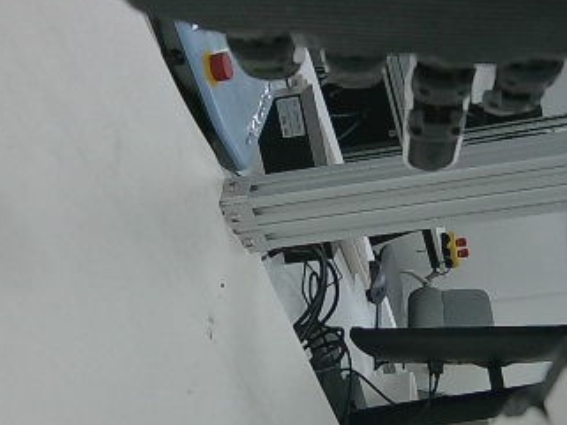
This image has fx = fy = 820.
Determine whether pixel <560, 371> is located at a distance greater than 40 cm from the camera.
No.

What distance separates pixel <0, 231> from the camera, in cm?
40.7 cm.

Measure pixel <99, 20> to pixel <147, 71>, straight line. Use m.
0.062 m.

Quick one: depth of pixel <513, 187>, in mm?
620 mm.

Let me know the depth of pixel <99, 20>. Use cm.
53.2 cm.

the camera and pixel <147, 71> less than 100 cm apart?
Yes.

